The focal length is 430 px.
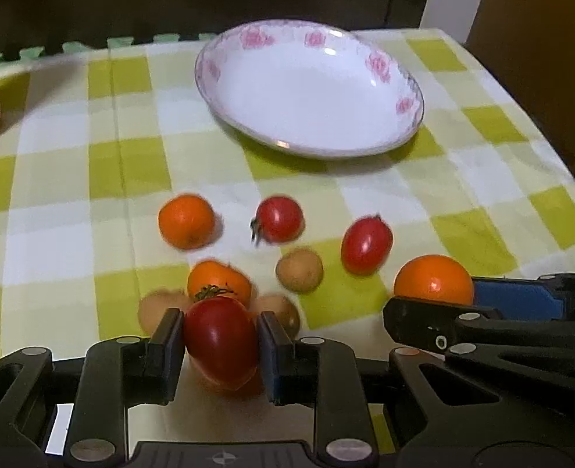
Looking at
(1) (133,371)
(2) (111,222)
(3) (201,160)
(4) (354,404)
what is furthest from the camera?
(3) (201,160)

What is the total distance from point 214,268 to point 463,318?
12.6 cm

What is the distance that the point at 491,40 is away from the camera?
86.9 cm

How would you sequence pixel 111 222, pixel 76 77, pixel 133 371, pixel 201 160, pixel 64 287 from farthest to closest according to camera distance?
1. pixel 76 77
2. pixel 201 160
3. pixel 111 222
4. pixel 64 287
5. pixel 133 371

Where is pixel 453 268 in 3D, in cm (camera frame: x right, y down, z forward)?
(6.9, 1.4, 17.1)

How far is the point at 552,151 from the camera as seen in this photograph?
37.9 cm

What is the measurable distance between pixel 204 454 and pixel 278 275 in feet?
0.599

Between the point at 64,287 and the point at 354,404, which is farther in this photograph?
the point at 64,287

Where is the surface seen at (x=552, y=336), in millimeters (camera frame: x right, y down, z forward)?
(71, 27, 97)

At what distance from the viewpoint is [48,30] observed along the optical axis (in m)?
0.347

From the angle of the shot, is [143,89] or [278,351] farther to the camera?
[143,89]

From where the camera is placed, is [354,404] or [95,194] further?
[95,194]

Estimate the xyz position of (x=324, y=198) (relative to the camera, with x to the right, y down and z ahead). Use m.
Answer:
(0.026, -0.024, 0.297)

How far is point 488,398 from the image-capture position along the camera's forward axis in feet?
0.264

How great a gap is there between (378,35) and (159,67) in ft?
0.799

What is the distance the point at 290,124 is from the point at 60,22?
25.2 cm

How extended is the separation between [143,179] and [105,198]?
29 mm

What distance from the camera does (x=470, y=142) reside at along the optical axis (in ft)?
1.189

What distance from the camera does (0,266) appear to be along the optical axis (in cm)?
21.6

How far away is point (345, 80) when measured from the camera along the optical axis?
374mm

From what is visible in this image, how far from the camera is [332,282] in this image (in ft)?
0.844

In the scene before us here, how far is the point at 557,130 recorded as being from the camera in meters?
0.744

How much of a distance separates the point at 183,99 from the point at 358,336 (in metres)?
0.231
